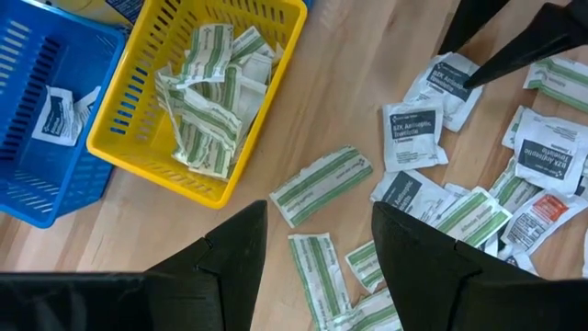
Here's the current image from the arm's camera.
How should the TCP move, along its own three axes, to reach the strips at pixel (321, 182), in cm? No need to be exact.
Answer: Right 1 cm, then down 4 cm, then forward 13 cm
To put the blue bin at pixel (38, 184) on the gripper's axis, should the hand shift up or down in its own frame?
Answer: Down
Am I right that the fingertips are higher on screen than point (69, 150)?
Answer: No
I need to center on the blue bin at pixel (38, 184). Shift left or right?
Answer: Left
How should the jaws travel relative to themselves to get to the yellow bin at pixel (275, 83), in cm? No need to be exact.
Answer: Left 2 cm, then up 4 cm, then forward 11 cm
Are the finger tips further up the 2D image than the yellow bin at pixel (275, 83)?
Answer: No
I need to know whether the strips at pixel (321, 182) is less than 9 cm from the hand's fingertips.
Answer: No
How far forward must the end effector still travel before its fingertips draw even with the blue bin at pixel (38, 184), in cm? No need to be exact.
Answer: Approximately 14 cm
